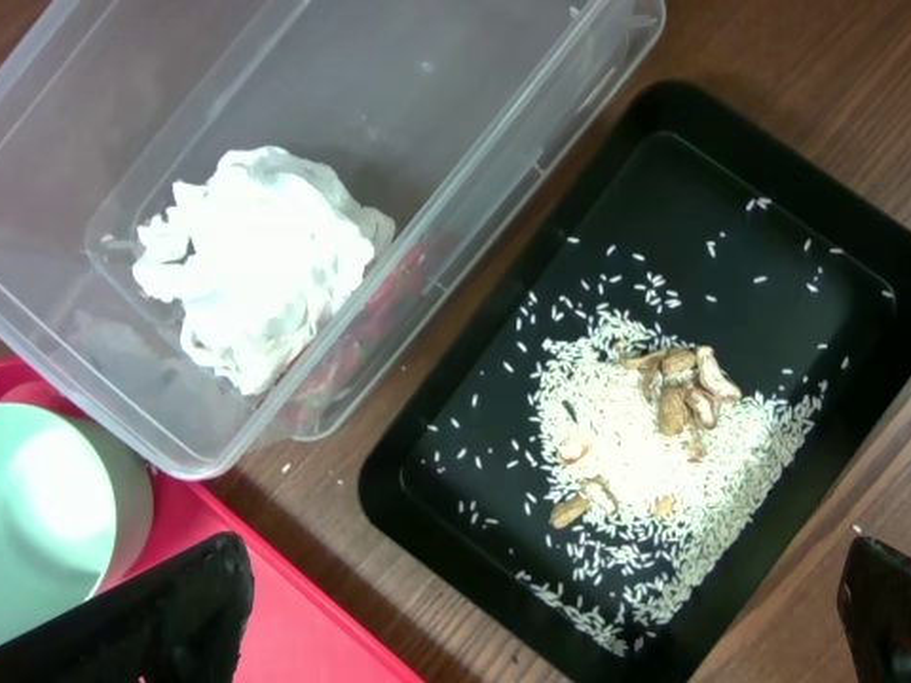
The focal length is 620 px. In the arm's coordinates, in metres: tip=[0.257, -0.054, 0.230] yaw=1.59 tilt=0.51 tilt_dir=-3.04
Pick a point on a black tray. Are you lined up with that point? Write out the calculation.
Black tray: pixel (687, 162)
Going straight down, the gripper lands at: (566, 441)
Error right in the picture ≈ 0.066 m
Error up in the picture ≈ 0.152 m
Picture right, in the arm's axes = (cos(yaw), sin(yaw)) = (cos(1.59), sin(1.59)) = (-0.019, 1.000)
Picture up, in the arm's axes = (-sin(yaw), cos(yaw)) = (-1.000, -0.019)
Move = error right × picture right + error up × picture up = 0.066 × (-0.019, 1.000) + 0.152 × (-1.000, -0.019) = (-0.153, 0.063) m
Goal = tip + move = (0.257, -0.054) + (-0.153, 0.063) = (0.104, 0.009) m
Length of the move = √((-0.153)² + 0.063²) = 0.165 m
Lined up (within 0.02 m)? 0.165 ≥ 0.02, so no
